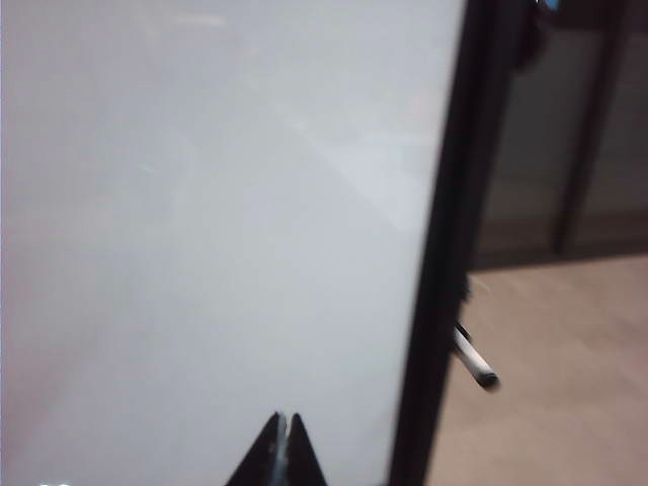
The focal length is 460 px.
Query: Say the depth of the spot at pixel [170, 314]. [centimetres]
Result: 32.6 centimetres
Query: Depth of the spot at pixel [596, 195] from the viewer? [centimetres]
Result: 232.2 centimetres
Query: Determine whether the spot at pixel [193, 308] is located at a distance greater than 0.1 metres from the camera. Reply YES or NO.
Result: YES
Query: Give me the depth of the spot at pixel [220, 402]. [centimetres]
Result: 36.6 centimetres
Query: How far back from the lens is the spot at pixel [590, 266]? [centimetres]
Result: 245.8 centimetres
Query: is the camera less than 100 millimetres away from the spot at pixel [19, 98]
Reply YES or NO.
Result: NO
